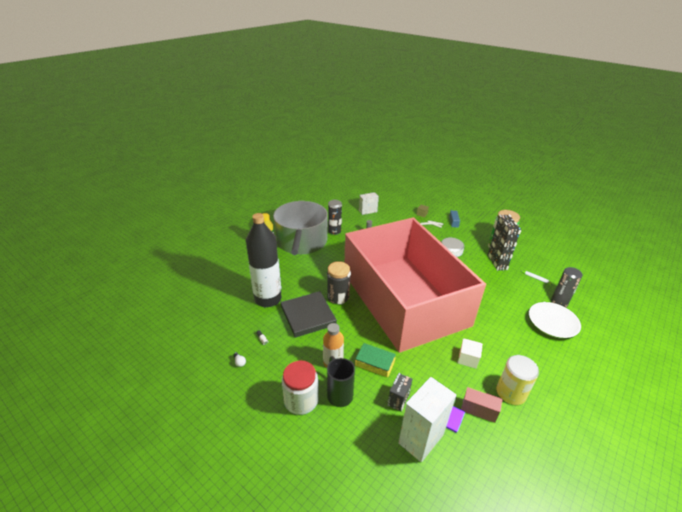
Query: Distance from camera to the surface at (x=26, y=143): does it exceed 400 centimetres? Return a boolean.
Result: False
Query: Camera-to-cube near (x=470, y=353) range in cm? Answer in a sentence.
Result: From where the picture was taken, the cube near (x=470, y=353) is about 109.8 centimetres away.
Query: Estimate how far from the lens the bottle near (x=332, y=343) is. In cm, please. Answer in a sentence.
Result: Measured from the camera, the bottle near (x=332, y=343) is 104.9 centimetres away.
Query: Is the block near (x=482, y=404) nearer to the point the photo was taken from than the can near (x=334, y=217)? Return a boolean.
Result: True
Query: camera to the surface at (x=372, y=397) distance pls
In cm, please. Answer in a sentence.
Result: The depth of the surface at (x=372, y=397) is 104.3 centimetres.
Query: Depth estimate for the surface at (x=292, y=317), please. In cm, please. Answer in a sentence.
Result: The distance from the camera to the surface at (x=292, y=317) is 122.7 centimetres.
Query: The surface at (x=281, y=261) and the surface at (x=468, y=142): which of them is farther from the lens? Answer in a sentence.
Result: When the surface at (x=281, y=261) and the surface at (x=468, y=142) are compared by camera distance, the farther is the surface at (x=468, y=142).
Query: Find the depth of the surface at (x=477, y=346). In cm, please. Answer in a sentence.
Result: The estimated depth of the surface at (x=477, y=346) from the camera is 111.7 centimetres.
